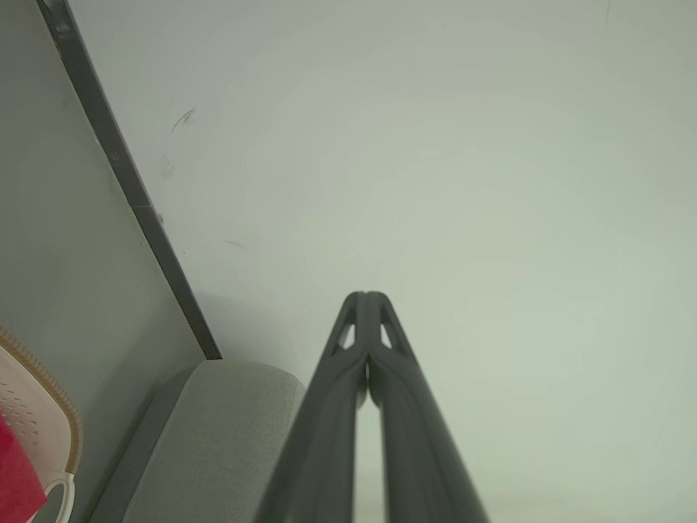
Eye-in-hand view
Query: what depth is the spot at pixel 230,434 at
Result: The spot at pixel 230,434 sits about 66.5 cm away.
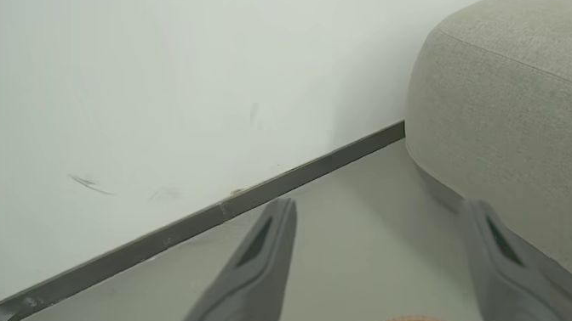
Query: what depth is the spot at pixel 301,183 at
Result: The spot at pixel 301,183 sits about 88.7 cm away.
